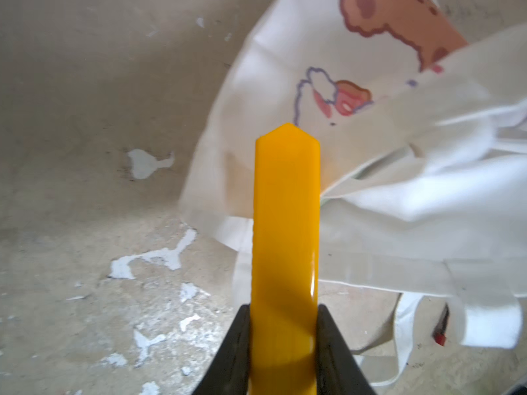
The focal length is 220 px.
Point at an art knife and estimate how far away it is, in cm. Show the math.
Position in the image: (285, 222)
Edges: (252, 258), (318, 259)
Size in the image = sqrt((318 - 252)^2 + (259 - 258)^2) = 66 px
Physical size ≈ 2.4 cm
Distance = focal length * physical size / size in the image = 220 * 2.4 / 66 = 8.0 cm
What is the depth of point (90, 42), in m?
0.15
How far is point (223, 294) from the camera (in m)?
0.18
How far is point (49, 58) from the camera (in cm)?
14.5
